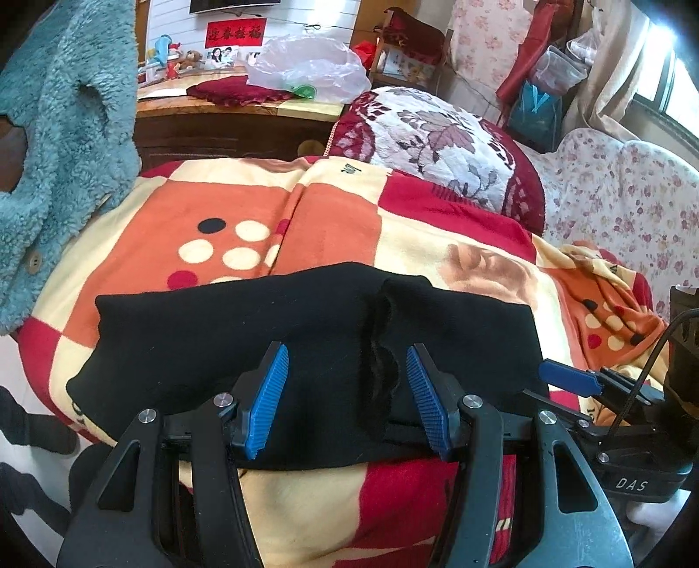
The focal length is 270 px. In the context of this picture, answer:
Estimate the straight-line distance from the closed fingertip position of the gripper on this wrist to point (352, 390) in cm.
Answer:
4.7

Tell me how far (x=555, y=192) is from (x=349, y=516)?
0.792 metres

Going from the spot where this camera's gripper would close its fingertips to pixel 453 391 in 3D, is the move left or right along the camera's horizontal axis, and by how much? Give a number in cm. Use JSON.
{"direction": "right", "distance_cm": 3.7}

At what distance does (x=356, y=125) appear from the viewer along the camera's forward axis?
47.3cm

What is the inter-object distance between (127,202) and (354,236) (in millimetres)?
302

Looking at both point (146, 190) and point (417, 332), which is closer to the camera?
point (417, 332)

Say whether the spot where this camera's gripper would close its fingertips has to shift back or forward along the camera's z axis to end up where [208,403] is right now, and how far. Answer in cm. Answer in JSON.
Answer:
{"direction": "back", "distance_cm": 5.8}

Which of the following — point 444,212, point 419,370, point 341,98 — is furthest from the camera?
point 341,98

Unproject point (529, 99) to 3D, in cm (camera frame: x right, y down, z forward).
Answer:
(67.0, -68.0, 63.0)

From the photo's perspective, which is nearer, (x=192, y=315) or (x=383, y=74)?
(x=192, y=315)

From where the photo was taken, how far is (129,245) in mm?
221

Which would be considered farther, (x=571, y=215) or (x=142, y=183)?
(x=571, y=215)

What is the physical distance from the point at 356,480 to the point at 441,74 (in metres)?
1.783

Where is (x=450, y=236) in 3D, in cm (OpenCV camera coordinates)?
(14.1, -6.7, 34.0)

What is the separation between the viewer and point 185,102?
22.21 inches

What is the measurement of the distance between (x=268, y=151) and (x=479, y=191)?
1.892 feet

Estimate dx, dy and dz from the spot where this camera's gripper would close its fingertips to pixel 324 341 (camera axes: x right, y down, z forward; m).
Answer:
(-0.014, 0.003, 0.047)

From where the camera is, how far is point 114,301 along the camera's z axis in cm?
15.6

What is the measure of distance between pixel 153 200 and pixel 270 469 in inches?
12.98

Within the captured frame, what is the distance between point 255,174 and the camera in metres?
0.338

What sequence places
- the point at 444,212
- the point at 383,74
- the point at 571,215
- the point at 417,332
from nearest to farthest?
the point at 417,332, the point at 444,212, the point at 571,215, the point at 383,74

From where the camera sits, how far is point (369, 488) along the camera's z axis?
14.6cm

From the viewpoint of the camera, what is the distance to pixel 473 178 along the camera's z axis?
471mm

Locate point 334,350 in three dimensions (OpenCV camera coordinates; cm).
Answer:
(-0.8, 4.4, 17.7)

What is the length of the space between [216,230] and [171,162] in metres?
0.207

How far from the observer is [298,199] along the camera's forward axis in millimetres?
306

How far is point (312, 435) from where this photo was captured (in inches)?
5.46
